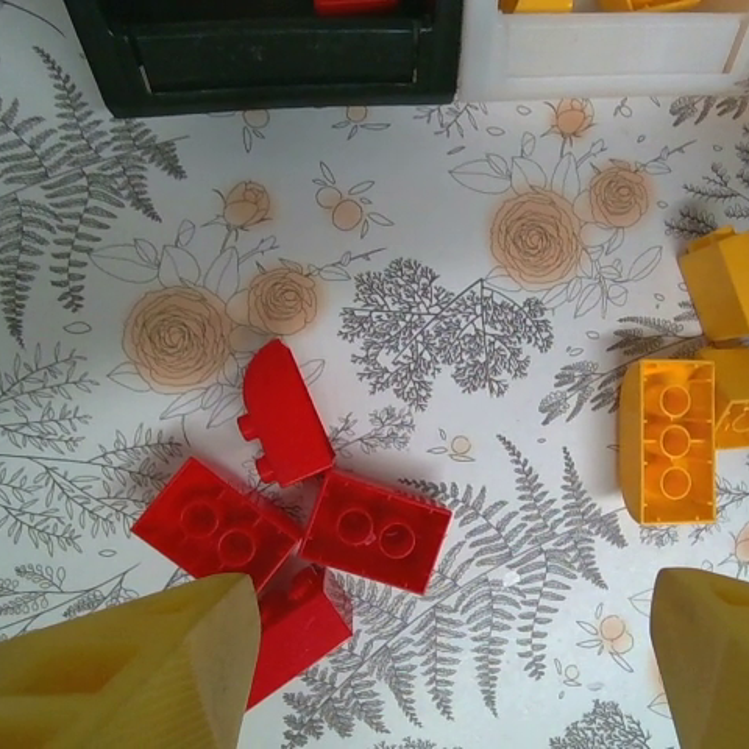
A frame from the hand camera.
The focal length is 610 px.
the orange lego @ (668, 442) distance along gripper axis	5.3 in
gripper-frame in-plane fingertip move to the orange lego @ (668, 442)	right 3.4 in, down 2.2 in
